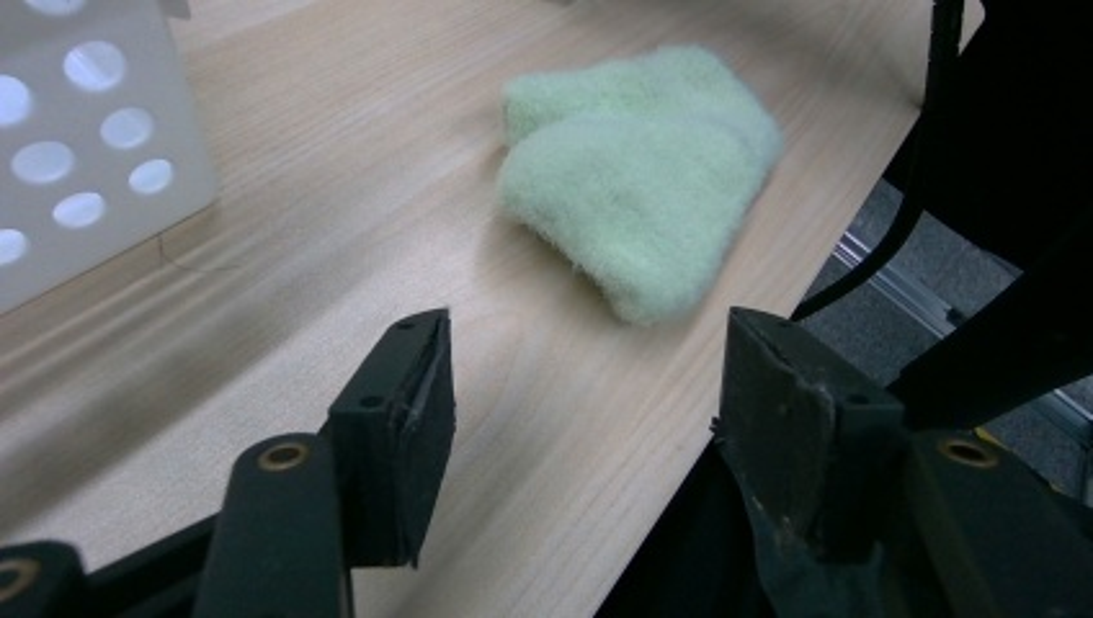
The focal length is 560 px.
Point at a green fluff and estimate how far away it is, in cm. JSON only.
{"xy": [643, 135], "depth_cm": 16.5}
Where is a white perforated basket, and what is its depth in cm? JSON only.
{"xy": [106, 173], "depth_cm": 11.3}
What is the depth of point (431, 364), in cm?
8.5
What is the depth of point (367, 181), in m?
0.164
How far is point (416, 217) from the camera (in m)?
0.163
